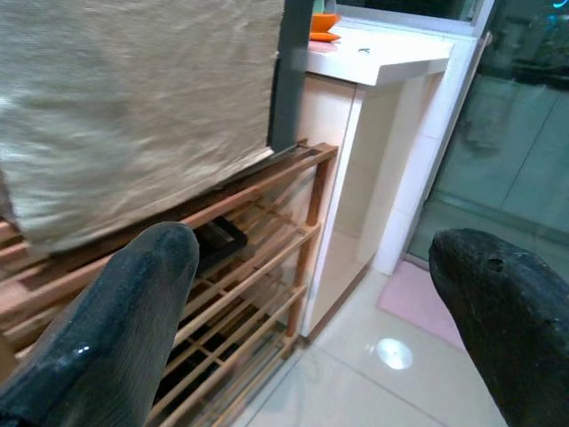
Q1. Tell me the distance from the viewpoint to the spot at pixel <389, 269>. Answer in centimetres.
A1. approximately 130.8 centimetres

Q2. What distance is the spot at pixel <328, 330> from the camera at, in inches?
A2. approximately 42.4 inches

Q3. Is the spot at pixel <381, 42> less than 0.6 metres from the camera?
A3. no

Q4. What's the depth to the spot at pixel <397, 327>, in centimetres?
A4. approximately 111.7 centimetres

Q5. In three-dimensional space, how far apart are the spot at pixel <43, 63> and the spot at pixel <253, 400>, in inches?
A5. approximately 33.8 inches

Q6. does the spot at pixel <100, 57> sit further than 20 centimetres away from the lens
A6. yes

